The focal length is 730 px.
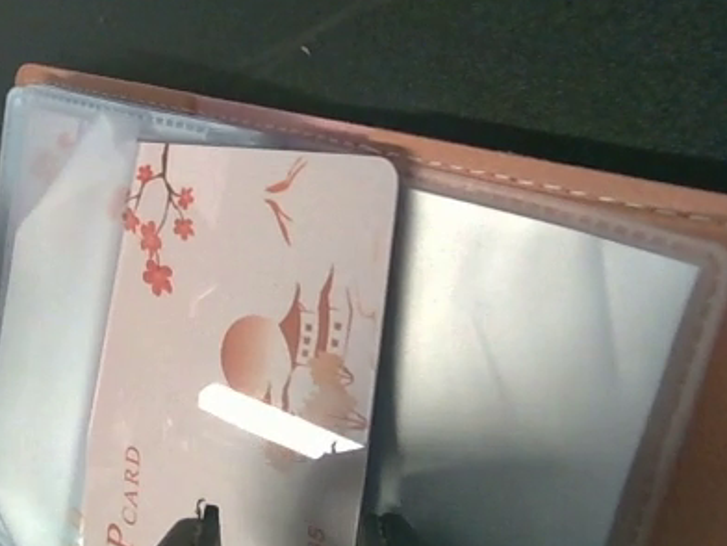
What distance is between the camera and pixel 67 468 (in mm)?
129

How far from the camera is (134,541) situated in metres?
0.117

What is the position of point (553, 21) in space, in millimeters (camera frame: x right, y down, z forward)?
(22, -29, 89)

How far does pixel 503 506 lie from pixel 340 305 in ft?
0.103

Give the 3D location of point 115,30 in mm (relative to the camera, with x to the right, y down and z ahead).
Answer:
(-50, -49, 144)

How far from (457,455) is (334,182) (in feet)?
0.124

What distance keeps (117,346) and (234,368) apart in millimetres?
28

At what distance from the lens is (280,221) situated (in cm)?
10.0

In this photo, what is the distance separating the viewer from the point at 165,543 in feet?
0.262

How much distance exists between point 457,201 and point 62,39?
0.112m

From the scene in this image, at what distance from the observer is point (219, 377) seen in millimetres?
106

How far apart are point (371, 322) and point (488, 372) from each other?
16 mm

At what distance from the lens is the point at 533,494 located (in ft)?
0.279

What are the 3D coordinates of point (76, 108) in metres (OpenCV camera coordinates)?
(-0.052, -0.030, 0.128)

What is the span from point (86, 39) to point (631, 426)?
0.430ft

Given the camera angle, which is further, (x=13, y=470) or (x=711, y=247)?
(x=13, y=470)

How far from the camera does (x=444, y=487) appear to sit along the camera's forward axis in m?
0.091

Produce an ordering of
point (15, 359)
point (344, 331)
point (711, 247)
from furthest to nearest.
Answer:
1. point (15, 359)
2. point (344, 331)
3. point (711, 247)

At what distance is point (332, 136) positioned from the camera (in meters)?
0.104

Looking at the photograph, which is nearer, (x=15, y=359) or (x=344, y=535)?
(x=344, y=535)

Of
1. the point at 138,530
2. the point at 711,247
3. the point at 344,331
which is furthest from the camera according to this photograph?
the point at 138,530

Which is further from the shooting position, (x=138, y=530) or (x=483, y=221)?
(x=138, y=530)

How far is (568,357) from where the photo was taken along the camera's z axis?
3.22 inches
